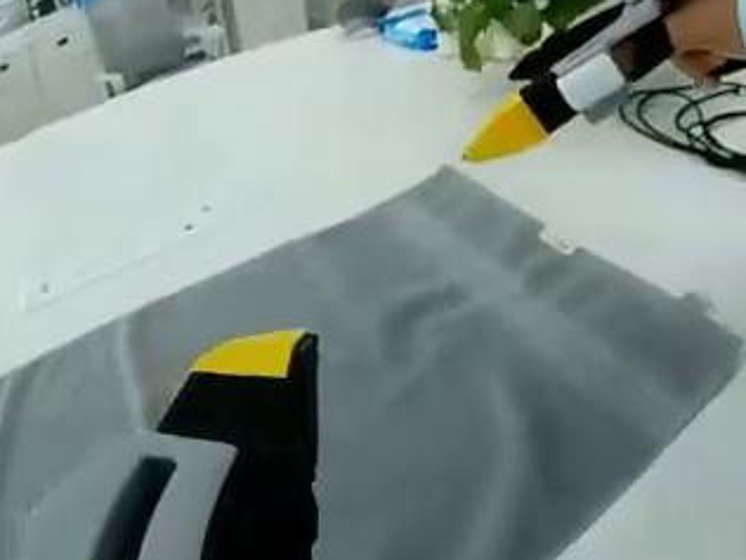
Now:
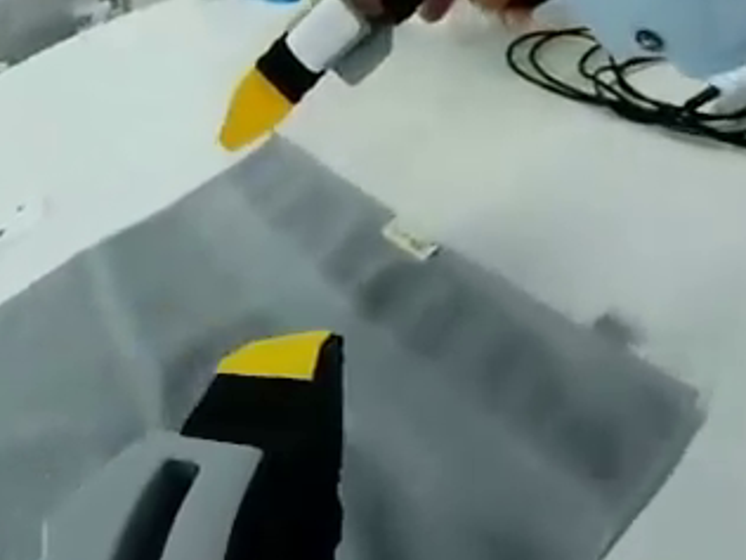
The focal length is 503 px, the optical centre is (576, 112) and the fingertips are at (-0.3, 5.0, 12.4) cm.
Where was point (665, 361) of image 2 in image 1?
[727, 321]
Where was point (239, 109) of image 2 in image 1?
[491, 135]
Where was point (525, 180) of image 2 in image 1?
[637, 205]
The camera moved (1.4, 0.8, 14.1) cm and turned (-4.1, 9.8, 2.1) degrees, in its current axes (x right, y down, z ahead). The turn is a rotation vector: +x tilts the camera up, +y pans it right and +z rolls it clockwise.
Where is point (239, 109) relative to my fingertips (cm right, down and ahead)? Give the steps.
Match in image 1: (491, 135)
Lens distortion: too large to triangulate
Depth by eye ≈ 18.1 cm
Right of the camera ≈ -14.5 cm
Down from the camera ≈ -0.1 cm
Offset = (right, down, depth) - fingertips = (-14.5, -0.1, 18.1) - (-0.3, 5.0, 12.4) = (-14.2, -5.1, 5.7) cm
Is that point where the fingertips would close? no
